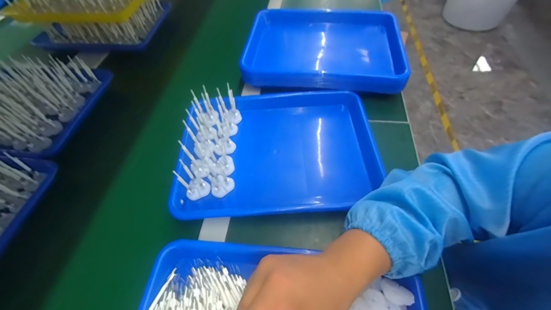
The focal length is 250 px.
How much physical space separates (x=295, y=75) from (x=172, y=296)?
413mm

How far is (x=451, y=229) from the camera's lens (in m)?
0.293

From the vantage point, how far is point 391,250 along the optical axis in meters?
0.265

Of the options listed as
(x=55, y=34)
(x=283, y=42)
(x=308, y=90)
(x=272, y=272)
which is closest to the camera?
(x=272, y=272)

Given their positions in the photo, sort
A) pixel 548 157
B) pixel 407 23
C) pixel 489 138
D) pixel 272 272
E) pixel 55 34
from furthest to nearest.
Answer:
1. pixel 407 23
2. pixel 489 138
3. pixel 55 34
4. pixel 548 157
5. pixel 272 272

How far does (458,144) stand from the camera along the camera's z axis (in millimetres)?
1291

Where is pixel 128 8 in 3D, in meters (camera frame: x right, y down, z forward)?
(-0.363, -0.362, 0.618)

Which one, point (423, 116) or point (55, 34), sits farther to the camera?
point (423, 116)

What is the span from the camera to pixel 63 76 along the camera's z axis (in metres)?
0.553

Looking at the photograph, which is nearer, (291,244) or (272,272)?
(272,272)

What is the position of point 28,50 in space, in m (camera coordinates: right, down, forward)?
(-0.648, -0.274, 0.657)

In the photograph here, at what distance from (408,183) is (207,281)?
0.278 metres

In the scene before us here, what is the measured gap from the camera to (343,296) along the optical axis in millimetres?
230

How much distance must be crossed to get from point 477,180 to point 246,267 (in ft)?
0.984

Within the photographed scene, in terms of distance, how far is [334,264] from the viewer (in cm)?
25.1

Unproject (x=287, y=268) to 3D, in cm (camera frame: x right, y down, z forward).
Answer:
(1.1, 10.3, 22.7)

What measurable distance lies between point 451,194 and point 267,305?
249 millimetres

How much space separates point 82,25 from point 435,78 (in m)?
1.736

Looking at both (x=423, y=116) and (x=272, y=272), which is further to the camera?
(x=423, y=116)

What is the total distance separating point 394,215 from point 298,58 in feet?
1.374

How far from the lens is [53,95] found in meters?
0.520

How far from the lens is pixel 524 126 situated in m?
1.330

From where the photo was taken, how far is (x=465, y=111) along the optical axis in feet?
4.613
